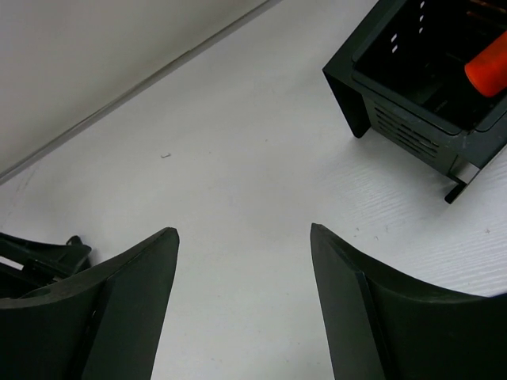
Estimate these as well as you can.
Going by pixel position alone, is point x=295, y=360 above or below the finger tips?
below

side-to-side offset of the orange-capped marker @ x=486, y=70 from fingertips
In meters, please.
right 0.144

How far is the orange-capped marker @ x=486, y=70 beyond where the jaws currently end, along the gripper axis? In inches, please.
3.6

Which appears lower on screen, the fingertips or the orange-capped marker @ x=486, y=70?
the fingertips

